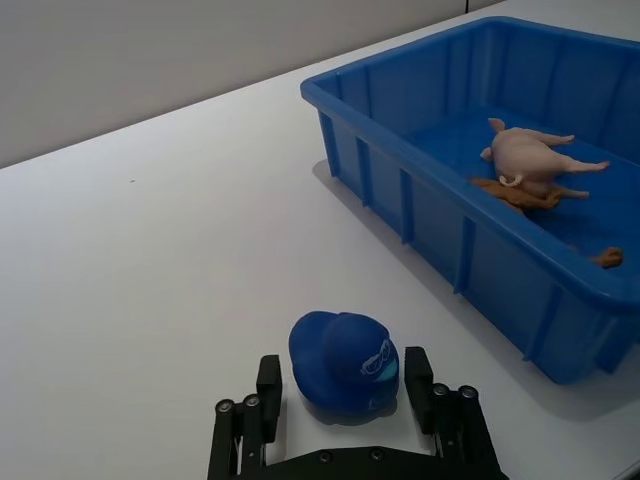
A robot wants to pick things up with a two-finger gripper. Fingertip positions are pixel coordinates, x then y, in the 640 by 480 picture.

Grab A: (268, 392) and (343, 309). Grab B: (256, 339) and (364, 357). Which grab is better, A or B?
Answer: A

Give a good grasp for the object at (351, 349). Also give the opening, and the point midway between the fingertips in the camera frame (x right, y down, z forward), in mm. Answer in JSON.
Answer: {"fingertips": [[290, 429], [386, 321]], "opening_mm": 63, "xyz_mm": [9, 59, 168]}

